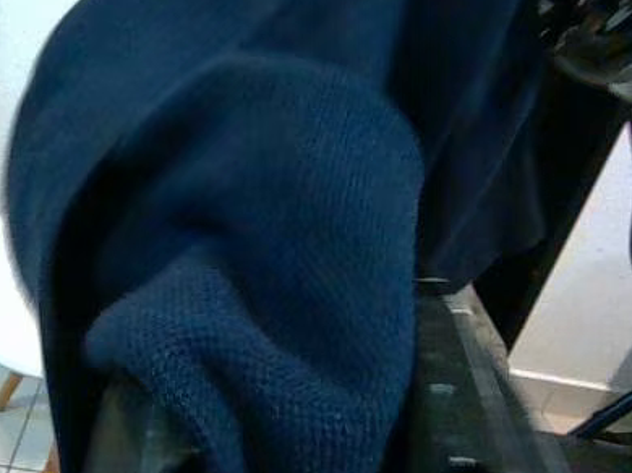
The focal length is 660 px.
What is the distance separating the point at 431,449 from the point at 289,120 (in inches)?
1.59

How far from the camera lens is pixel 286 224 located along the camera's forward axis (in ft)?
0.25

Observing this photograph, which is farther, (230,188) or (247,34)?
(247,34)

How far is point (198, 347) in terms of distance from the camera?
66mm

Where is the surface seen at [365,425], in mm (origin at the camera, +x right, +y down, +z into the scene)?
(5, 18, 66)

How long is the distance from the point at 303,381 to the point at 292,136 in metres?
0.03

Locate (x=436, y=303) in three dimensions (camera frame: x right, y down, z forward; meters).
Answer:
(0.015, 0.008, 0.087)

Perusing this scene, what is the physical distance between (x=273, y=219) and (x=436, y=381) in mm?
25

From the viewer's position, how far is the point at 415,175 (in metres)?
0.09

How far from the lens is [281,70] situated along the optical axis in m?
0.09

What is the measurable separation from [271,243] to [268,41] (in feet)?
0.16

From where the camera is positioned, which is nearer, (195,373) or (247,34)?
(195,373)

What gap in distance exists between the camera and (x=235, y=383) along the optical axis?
64 mm

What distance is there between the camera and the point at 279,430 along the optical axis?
0.06 metres

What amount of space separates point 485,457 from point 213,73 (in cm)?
6.0

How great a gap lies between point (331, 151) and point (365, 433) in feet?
0.10

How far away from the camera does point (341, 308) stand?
0.231ft

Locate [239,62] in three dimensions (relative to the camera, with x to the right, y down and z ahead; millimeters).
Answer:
(-11, -25, 93)

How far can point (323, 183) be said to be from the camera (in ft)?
0.25

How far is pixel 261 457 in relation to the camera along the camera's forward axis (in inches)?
2.52
